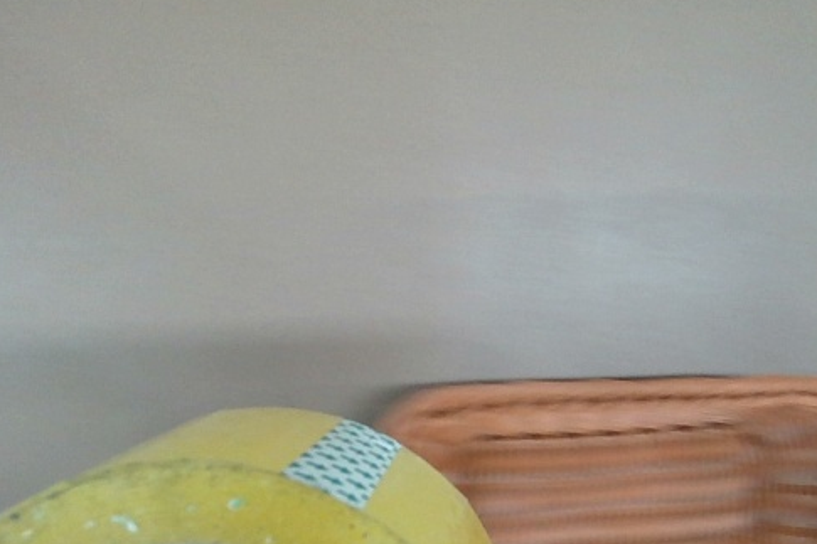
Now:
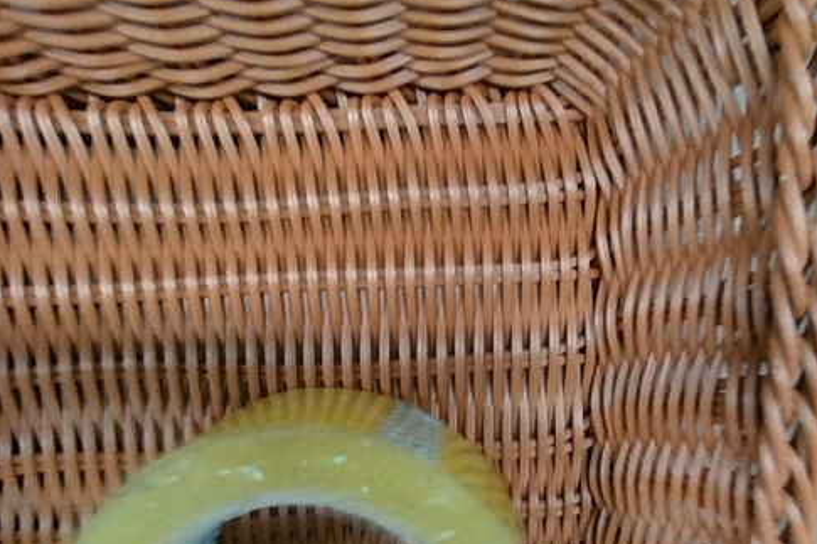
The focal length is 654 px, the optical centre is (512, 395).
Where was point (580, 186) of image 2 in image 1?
[735, 461]
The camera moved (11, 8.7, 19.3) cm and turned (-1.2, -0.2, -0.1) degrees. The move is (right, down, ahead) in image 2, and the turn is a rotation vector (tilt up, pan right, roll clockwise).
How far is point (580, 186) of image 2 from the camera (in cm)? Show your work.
In image 1: (735, 461)
Lens distortion: small
Without the rotation = (735, 461) rotated by (1.2, 0.2, 0.1) degrees = (737, 448)
Parallax in y = 448 - 186 = 262 px
Pixels from centre = 448 - 395 = 53 px
Depth = (focal length · move down - pixels from centre · move ahead) / parallax = (654 · 8.7 - 53 · 19.3) / 262 = (5689.8 - 1022.9) / 262 = 4666.9 / 262 = 17.8 cm
